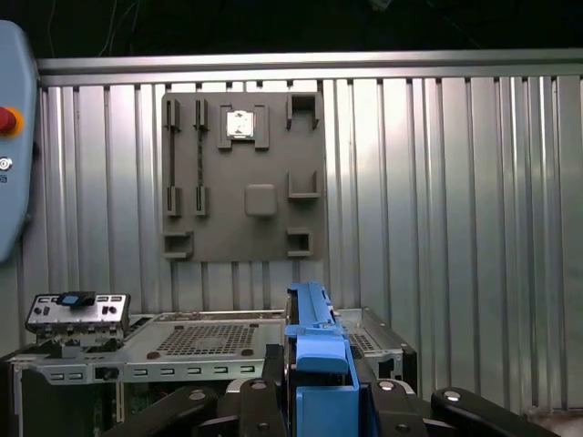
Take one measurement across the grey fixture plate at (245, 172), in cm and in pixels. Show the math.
Physical size ≈ 21.5 cm
Edge pixels: (242, 92), (245, 260)
Apparent size = √((245 - 242)² + (260 - 92)²) = 168 px
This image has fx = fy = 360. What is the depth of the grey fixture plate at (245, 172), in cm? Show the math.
Distance from the camera = focal length × physical size / apparent size = 360 × 21.5 / 168 = 46.1 cm
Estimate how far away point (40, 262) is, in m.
0.458
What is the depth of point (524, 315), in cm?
47.7
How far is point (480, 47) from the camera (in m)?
1.327
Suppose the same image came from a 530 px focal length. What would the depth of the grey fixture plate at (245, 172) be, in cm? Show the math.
Distance from the camera = focal length × physical size / apparent size = 530 × 21.5 / 168 = 67.8 cm
